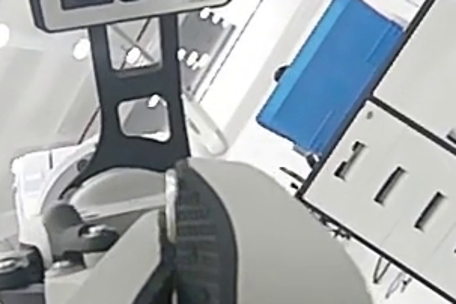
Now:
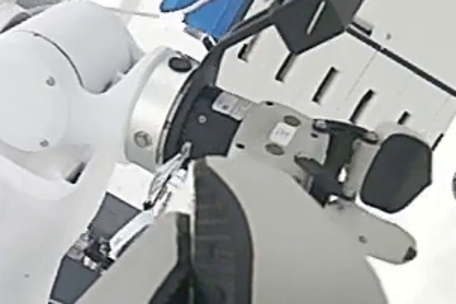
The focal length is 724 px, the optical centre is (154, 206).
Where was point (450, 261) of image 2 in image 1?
out of view
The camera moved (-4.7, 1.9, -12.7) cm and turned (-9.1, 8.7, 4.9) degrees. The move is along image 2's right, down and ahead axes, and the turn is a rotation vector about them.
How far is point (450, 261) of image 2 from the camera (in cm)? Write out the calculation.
Match in image 1: out of view, so can't triangulate
Depth by eye ≈ 51.7 cm
